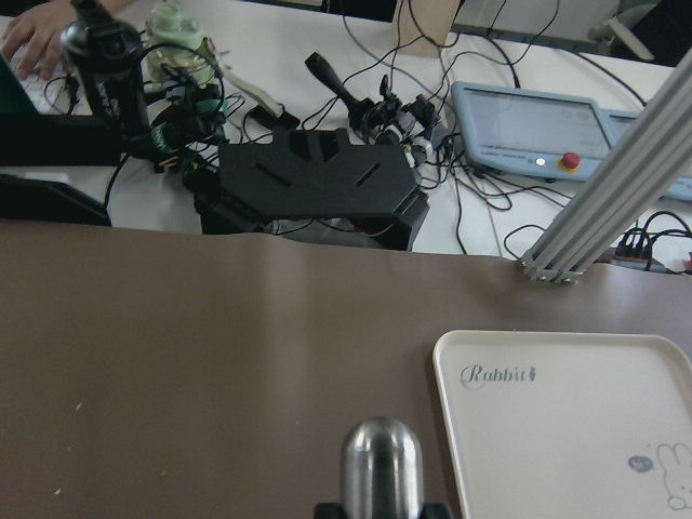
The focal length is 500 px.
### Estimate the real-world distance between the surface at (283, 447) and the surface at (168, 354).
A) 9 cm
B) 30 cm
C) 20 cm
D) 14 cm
D) 14 cm

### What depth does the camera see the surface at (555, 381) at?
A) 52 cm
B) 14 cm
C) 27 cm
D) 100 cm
A) 52 cm

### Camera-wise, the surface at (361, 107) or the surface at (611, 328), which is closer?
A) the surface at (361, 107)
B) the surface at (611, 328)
B) the surface at (611, 328)

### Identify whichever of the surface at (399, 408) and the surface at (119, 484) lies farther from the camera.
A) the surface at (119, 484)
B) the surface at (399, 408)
B) the surface at (399, 408)

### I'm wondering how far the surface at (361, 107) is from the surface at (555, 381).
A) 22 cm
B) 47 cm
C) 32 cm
B) 47 cm

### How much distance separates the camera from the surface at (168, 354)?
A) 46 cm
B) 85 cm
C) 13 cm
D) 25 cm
A) 46 cm

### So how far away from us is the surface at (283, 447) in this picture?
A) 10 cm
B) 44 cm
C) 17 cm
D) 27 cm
B) 44 cm

